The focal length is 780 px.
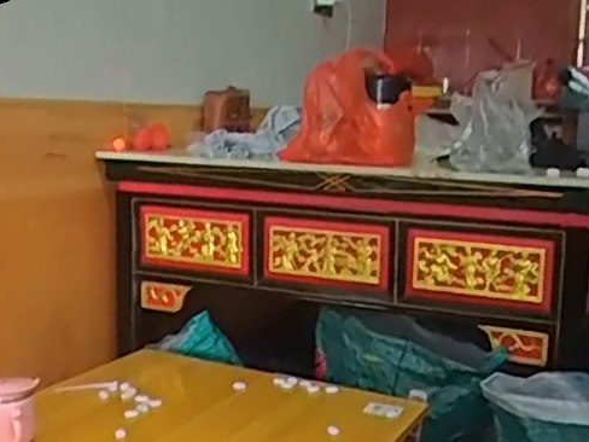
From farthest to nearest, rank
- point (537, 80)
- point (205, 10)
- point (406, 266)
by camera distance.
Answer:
point (537, 80) > point (205, 10) > point (406, 266)

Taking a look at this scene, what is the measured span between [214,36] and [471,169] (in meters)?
1.082

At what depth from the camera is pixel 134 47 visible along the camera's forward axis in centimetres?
214.0

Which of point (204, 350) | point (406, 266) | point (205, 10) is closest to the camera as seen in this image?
point (406, 266)

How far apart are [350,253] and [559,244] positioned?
355 mm

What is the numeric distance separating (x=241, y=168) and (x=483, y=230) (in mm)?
437

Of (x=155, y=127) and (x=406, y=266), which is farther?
(x=155, y=127)

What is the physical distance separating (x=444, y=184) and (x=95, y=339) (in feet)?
2.526

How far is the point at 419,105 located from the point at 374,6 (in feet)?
3.546

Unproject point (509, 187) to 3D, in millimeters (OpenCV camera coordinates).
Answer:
(323, -50, 1169)

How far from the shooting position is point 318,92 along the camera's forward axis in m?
1.382

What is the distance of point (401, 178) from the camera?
1266 mm

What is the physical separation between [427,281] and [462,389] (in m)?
0.188

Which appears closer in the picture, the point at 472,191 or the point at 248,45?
the point at 472,191

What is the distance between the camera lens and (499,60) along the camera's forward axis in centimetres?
247.8

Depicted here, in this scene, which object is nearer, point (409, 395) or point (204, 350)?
point (409, 395)

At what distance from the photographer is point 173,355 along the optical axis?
1527mm

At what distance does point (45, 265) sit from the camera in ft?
4.674

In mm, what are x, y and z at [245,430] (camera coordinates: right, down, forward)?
(-84, 362, 1352)

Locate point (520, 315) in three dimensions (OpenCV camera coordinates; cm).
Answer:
(37.3, 15.6, 128.6)

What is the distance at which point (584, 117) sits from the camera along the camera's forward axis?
1940 mm

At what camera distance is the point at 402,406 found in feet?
4.117

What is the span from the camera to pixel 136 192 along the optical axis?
4.924 ft
